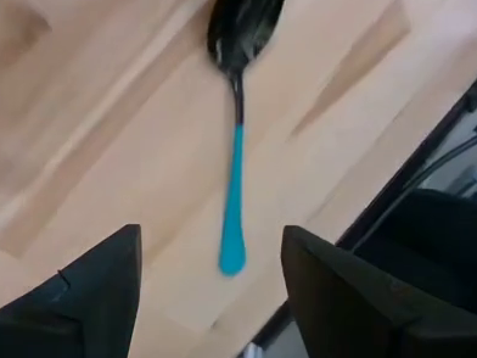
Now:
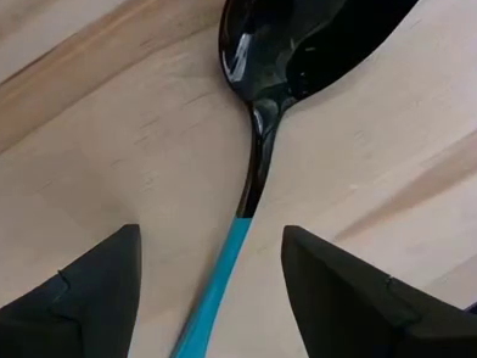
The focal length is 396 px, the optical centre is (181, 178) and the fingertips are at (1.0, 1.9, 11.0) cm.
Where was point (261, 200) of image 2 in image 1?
[245, 117]
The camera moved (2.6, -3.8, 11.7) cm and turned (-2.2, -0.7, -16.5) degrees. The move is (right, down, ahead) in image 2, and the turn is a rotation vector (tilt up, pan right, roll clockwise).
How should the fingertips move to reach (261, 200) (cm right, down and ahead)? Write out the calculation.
Match in image 1: (245, 117)
Lens distortion: small
Without the rotation = (245, 117) rotated by (2.2, 0.7, 16.5) degrees = (267, 123)
Shift in y = 123 - 200 = -77 px
Pixels from centre = 123 - 178 = -55 px
Depth = (focal length × move down - pixels from centre × move ahead) / shift = (396 × (-3.8) - (-55) × 11.7) / (-77) = (-1504.8 - (-643.5)) / (-77) = -861.3 / (-77) = 11.2 cm
Right of the camera = (x - centre x) × depth / focal length = (261 - 181) × 11.2 / 396 = 2.3 cm
Down from the camera = (y - centre y) × depth / focal length = (200 - 178) × 11.2 / 396 = 0.6 cm
From the fingertips = (right, down, depth) - fingertips = (2.3, 0.6, 11.2) - (1.0, 1.9, 11.0) = (1.3, -1.3, 0.2) cm
Between the fingers? maybe
